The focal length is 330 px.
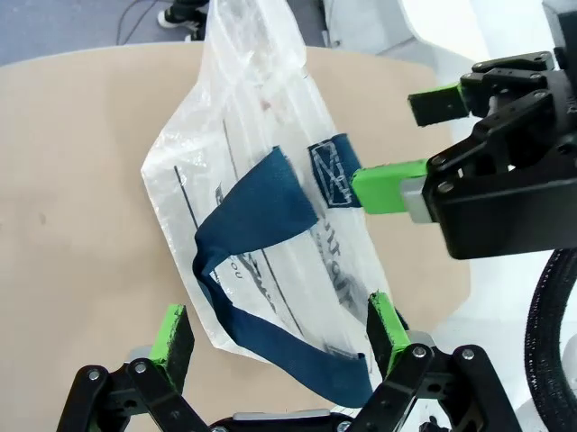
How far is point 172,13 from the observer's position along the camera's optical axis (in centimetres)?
118.5

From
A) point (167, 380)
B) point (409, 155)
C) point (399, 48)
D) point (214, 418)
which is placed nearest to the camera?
point (167, 380)

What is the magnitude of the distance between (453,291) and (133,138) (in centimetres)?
72.7

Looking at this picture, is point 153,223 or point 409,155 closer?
point 153,223

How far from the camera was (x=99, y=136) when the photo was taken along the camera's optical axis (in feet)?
1.040

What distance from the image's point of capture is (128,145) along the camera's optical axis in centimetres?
33.5

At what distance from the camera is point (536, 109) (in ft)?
0.318

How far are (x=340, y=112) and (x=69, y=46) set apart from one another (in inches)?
48.16

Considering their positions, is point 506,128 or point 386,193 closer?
point 506,128

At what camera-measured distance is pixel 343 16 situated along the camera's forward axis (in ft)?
5.201

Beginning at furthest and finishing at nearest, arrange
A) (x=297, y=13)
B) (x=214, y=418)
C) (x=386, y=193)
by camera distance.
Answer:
(x=297, y=13) > (x=214, y=418) > (x=386, y=193)

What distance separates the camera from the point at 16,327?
254 millimetres

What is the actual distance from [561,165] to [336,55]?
1.687 feet

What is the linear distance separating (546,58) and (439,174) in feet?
0.358

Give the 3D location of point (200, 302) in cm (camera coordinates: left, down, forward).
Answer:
(10.6, 10.1, 37.8)

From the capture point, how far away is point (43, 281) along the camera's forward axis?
27.8cm

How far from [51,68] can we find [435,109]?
39.5 centimetres

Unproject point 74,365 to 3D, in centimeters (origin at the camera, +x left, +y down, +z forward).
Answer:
(24.3, 16.6, 28.9)

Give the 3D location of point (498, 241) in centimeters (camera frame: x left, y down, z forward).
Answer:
(-7.4, 0.8, 9.8)

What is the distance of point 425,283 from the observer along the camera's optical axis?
63.0 cm

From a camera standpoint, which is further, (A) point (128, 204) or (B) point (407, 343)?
(A) point (128, 204)

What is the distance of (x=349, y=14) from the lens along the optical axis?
154.5cm

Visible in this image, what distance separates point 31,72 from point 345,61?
48.9 cm
